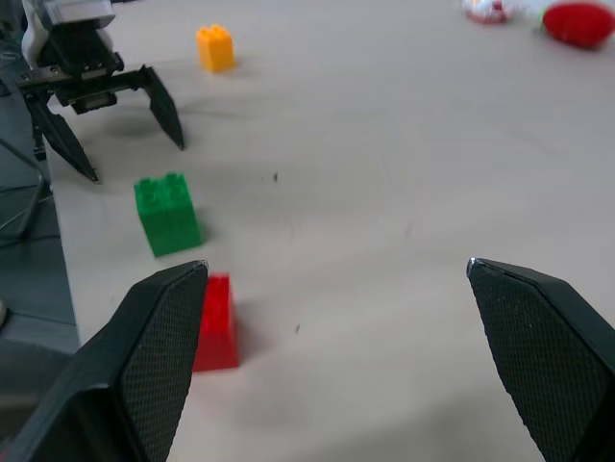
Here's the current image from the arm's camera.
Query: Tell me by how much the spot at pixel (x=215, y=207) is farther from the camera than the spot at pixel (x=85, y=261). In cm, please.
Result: 3.7
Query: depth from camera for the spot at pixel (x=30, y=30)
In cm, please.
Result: 28.9
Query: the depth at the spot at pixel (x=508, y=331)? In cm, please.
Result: 8.2
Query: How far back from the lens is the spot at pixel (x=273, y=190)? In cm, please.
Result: 28.3
